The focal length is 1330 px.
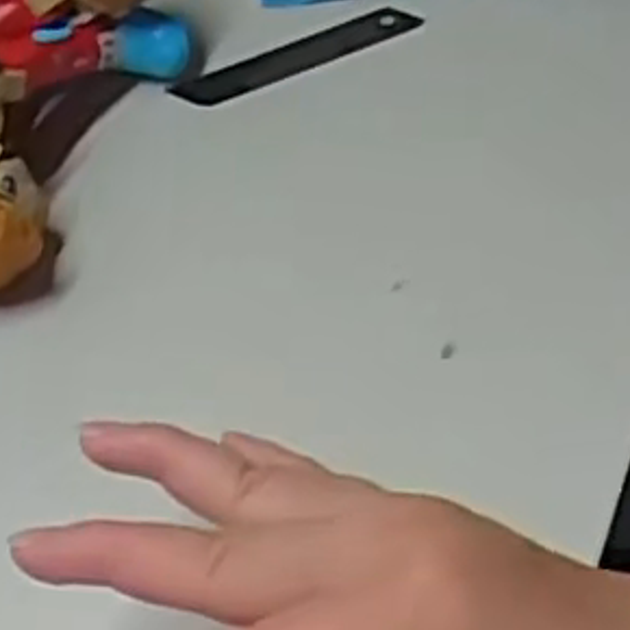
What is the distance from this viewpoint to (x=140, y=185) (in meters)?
0.509

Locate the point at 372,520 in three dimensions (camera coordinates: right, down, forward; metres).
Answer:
(0.013, 0.046, 0.303)

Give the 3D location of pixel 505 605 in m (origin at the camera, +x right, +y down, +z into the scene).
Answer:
(0.039, 0.059, 0.280)

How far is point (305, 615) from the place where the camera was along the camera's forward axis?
288 millimetres

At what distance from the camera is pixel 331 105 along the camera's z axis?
0.518 m

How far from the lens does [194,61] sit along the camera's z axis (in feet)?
1.676

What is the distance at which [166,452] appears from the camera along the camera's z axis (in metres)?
0.330

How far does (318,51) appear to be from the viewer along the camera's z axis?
511 mm

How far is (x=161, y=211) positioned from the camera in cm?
52.0

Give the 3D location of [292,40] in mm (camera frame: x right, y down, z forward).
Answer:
(-9, -108, 518)

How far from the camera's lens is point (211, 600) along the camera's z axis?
0.998 ft

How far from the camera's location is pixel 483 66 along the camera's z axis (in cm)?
53.9
